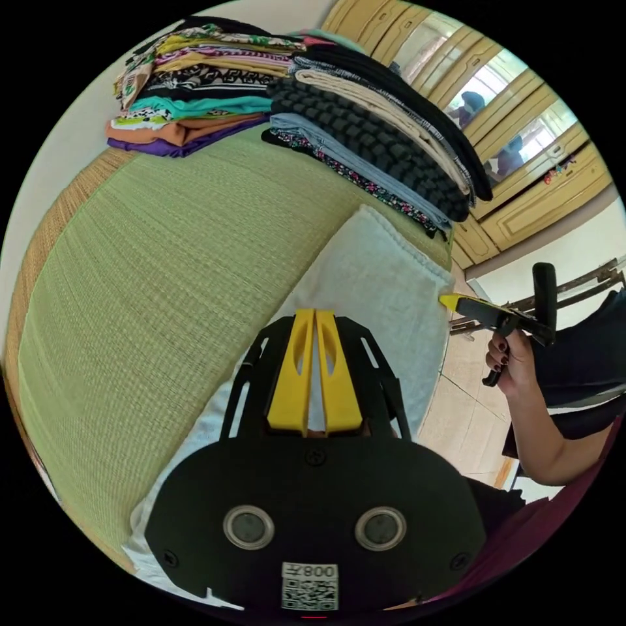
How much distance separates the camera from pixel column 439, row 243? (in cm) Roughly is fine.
It's 42 centimeters away.
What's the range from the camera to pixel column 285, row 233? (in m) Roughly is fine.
Roughly 0.30 meters.
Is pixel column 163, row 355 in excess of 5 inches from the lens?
yes
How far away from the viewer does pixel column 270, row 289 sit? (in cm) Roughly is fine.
Its depth is about 27 centimeters.
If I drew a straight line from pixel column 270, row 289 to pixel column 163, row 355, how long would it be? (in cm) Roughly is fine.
It comes to 19 centimeters.
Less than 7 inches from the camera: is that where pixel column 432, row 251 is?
no
